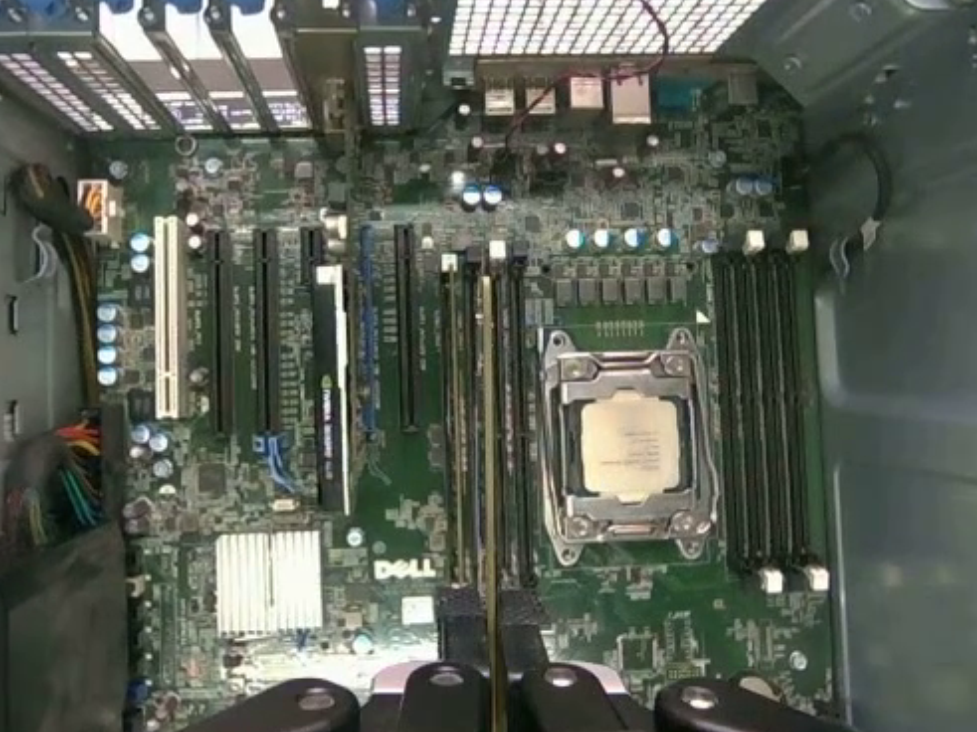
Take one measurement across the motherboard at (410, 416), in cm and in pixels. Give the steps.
Actual size ≈ 30.4 cm
Edge pixels: (129, 433), (814, 393)
Size in pixels = √((814 − 129)² + (433 − 393)²) = 686 px
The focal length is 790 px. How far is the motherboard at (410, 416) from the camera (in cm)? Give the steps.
Distance = focal length × actual size / size in pixels = 790 × 30.4 / 686 = 35.0 cm
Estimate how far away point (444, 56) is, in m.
0.322
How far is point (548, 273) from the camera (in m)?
0.355
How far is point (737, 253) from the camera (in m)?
0.353
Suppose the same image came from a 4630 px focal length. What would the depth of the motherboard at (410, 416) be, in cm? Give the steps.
Distance = focal length × actual size / size in pixels = 4630 × 30.4 / 686 = 205.2 cm
